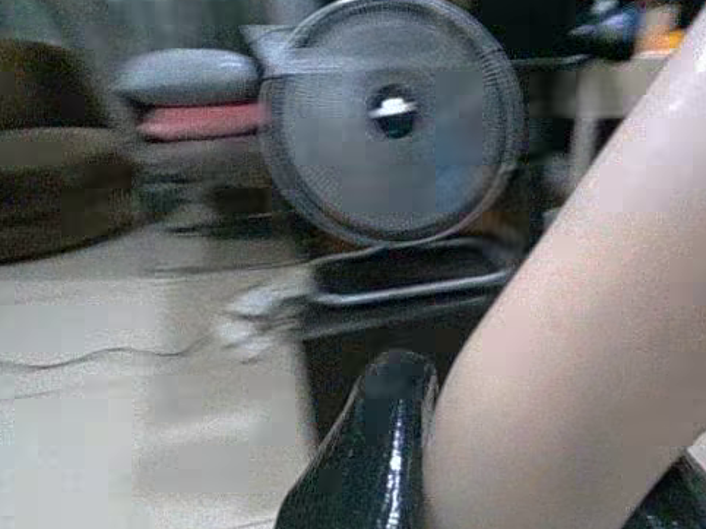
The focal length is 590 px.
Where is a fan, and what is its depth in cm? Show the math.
Pixel: (392, 94)
Edge pixels: (271, 119), (524, 119)
Size in the image = 524 - 271 = 253 px
True size ≈ 41.1 cm
Distance = focal length × true size / size in the image = 590 × 41.1 / 253 = 95.8 cm
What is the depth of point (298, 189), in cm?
96.4
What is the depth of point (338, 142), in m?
0.958
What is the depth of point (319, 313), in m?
0.988
